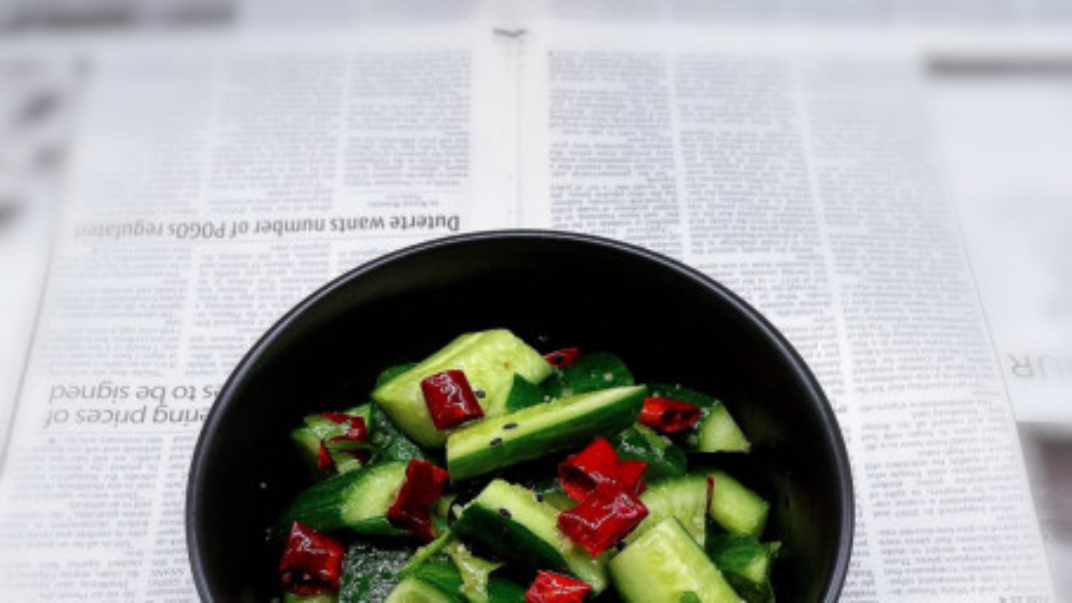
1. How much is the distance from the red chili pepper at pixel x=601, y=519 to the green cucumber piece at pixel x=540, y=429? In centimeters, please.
approximately 2.8 centimeters
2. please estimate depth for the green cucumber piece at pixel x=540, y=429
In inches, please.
approximately 14.6 inches
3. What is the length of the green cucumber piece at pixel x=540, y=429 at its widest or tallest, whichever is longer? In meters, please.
approximately 0.050 meters
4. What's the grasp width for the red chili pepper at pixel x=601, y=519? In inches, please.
approximately 0.5 inches
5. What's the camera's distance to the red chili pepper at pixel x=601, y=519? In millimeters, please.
approximately 357 millimeters
